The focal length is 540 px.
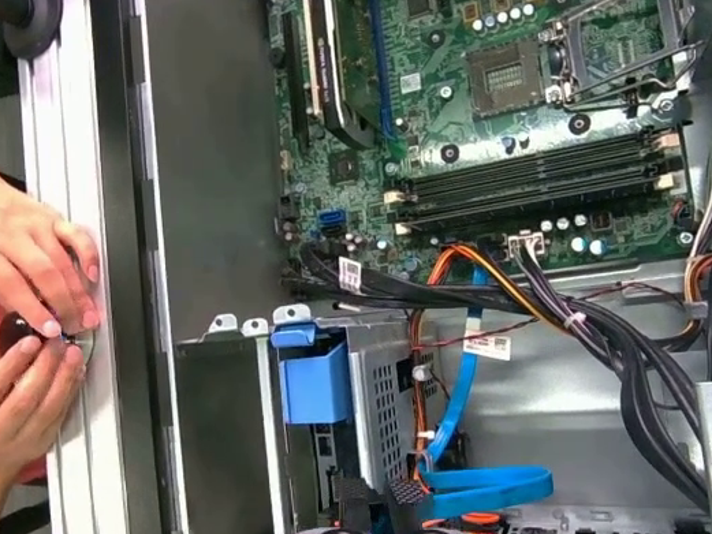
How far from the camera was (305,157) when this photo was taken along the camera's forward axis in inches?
15.17

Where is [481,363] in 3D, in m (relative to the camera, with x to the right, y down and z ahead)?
(0.080, 0.062, 0.345)

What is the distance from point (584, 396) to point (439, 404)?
3.52 inches

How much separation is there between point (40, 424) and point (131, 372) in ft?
0.913

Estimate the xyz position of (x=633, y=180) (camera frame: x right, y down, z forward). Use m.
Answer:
(0.150, -0.046, 0.297)

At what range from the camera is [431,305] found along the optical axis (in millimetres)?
287

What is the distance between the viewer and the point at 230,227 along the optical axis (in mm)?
308

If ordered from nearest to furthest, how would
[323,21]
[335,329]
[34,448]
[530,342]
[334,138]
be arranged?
[335,329] → [323,21] → [530,342] → [334,138] → [34,448]

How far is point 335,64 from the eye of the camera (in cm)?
30.2

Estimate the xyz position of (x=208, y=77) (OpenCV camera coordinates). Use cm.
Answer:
(-8.3, -10.6, 30.7)

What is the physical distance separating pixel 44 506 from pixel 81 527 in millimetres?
529

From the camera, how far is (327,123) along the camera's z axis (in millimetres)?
304

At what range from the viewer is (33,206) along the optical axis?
483 millimetres

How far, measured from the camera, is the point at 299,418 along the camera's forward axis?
21.5cm

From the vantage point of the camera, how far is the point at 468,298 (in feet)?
0.909

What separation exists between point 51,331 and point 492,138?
1.214 ft

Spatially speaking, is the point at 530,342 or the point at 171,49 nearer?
the point at 171,49

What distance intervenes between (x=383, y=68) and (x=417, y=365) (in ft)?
0.641

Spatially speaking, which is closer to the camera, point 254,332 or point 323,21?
point 254,332

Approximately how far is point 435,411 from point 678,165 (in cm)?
17.9

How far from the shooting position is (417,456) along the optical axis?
0.268 m

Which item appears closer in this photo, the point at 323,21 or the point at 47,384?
the point at 323,21

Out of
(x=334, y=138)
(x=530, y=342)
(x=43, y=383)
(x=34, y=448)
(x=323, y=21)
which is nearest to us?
(x=323, y=21)
